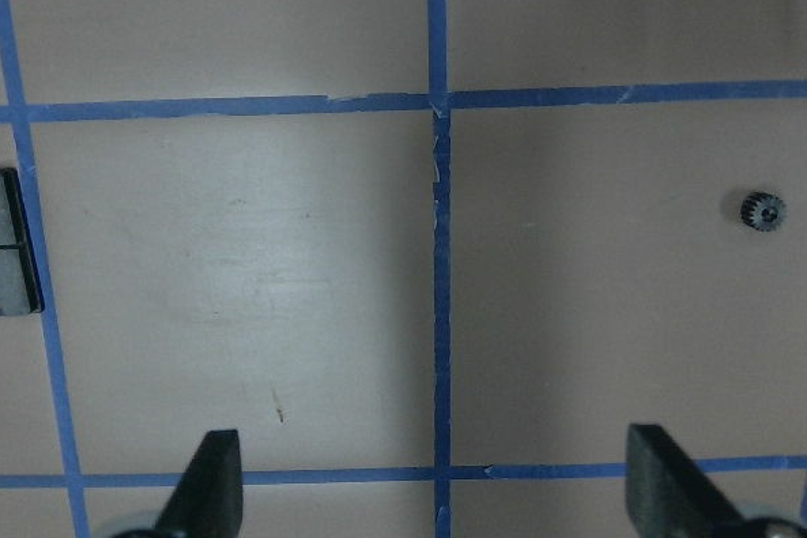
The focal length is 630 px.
- Which way is the gear @ x=762, y=211, left or right of the gripper jaws?
= right
- Q: Based on the wrist camera image, which vertical direction must the end effector shift to point directly at the gear @ x=762, y=211?
= up
- Give the depth of the gear @ x=762, y=211 relative to the camera. I need it in cm. Digits only.
= 36.7
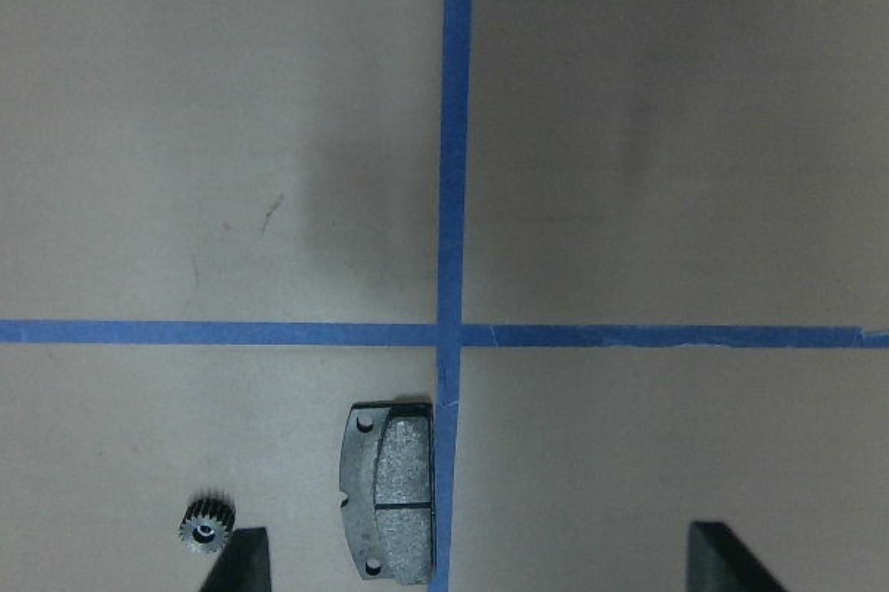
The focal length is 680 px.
- Which way is the gear @ x=205, y=527, left or right of the gripper jaws?
= left
- Give the depth of the gear @ x=205, y=527 relative to the camera. I need it in cm. Digits only.
= 30.4
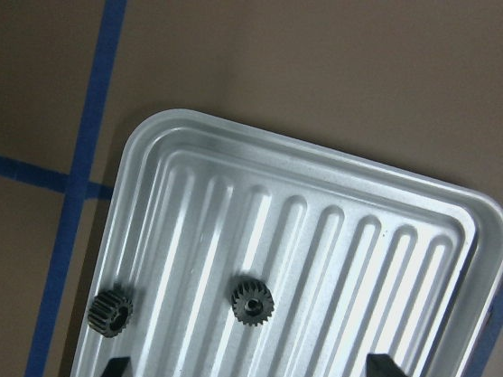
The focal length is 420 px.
- Which way is the ribbed metal tray @ x=377, y=258, left or right of the gripper jaws?
= right
- Give the depth of the gear @ x=253, y=303 relative to the camera. I need it in cm. Digits only.
= 21.9
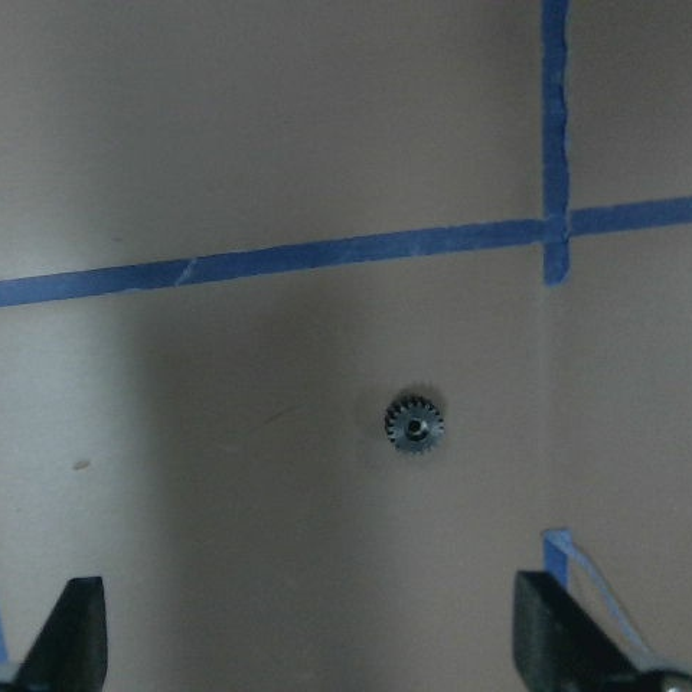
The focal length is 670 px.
- Which way is the gear @ x=414, y=424, left or right of the gripper jaws?
= right
- Give the depth of the gear @ x=414, y=424 relative to the camera. I need it in cm. Digits only.
= 26.5
